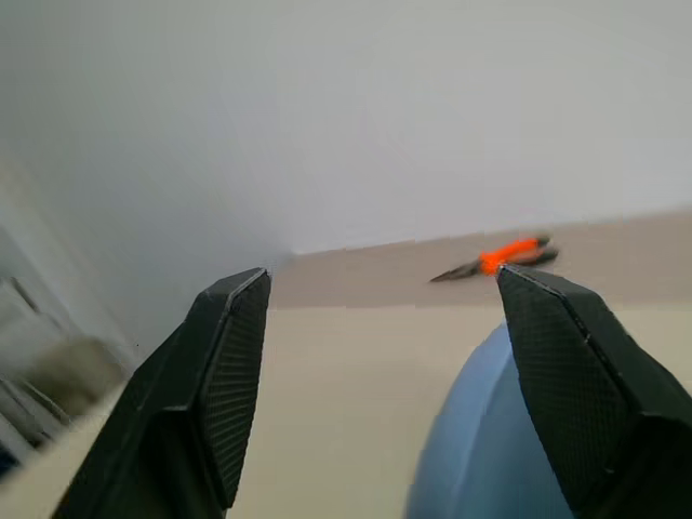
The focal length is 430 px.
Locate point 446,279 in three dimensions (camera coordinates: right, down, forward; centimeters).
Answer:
(13.0, 2.5, 52.6)

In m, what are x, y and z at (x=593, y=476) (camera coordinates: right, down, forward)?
(0.039, 0.033, 0.065)

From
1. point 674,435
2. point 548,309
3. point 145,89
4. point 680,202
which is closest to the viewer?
point 674,435

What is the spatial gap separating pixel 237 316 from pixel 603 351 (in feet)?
0.191

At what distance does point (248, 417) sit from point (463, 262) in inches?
19.42

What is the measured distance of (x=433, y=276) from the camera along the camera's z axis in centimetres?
54.6

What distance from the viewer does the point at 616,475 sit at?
61 mm

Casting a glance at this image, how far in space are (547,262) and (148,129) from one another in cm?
76.9

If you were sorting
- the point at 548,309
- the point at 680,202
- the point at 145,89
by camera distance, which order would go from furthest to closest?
the point at 145,89
the point at 680,202
the point at 548,309

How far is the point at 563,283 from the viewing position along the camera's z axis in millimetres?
81

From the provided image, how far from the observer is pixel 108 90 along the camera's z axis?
844mm

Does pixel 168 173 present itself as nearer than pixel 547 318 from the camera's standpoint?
No

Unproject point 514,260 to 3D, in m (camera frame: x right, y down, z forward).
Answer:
(0.199, 0.001, 0.487)

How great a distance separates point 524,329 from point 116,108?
968mm

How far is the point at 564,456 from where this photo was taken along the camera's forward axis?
2.84 inches

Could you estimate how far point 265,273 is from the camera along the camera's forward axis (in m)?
0.101

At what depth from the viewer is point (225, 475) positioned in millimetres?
66

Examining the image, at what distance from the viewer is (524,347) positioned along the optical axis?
8.9 centimetres

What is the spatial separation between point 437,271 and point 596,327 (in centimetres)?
49.1

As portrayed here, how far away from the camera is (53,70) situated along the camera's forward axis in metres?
0.870

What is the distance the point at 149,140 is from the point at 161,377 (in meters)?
0.917

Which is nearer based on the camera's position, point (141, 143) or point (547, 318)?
point (547, 318)
